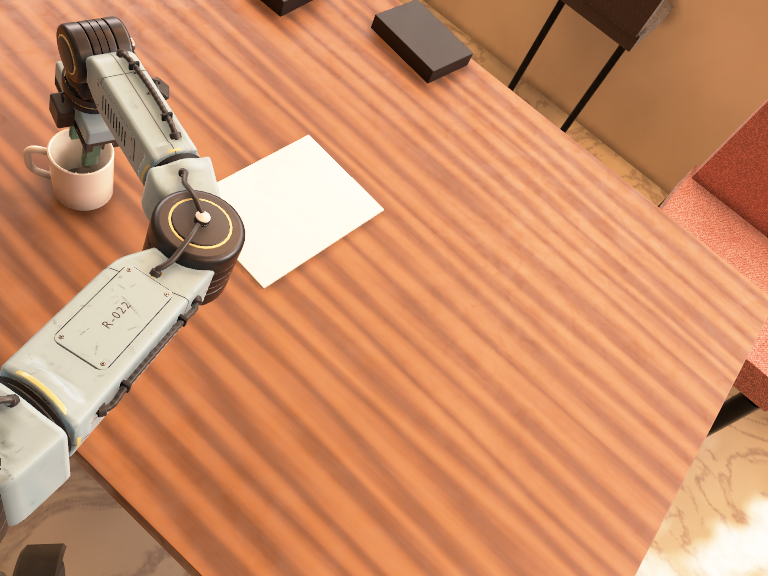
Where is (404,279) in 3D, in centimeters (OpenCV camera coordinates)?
(3.4, -1.4, 121.9)

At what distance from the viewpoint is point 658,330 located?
1330 millimetres

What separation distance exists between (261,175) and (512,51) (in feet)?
6.025

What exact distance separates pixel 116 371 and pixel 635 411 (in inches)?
35.14

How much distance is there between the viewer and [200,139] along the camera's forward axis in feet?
4.083

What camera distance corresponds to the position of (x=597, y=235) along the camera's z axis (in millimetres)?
1412

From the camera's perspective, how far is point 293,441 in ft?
3.333

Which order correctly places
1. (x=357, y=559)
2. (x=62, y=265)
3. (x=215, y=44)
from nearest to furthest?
1. (x=357, y=559)
2. (x=62, y=265)
3. (x=215, y=44)

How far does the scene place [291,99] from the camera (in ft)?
4.454

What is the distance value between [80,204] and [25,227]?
0.083 metres

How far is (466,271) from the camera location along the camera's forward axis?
126.8 cm

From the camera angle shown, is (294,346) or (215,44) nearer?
(294,346)

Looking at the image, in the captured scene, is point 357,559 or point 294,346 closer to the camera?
point 357,559

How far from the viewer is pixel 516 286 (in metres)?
1.284

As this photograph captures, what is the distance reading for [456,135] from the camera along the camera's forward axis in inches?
56.72

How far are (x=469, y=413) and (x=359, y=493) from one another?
0.222 meters

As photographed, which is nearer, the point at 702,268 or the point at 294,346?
the point at 294,346

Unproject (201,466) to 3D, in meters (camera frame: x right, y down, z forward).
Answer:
(-0.240, 0.235, 0.961)

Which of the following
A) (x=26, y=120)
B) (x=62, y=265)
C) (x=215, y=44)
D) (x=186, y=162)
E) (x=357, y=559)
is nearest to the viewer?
(x=186, y=162)

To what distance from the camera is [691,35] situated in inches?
92.32

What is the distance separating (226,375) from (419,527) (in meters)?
0.343

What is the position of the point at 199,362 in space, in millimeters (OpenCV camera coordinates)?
(-262, 106, 1035)

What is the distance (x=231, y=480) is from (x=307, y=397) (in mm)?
161
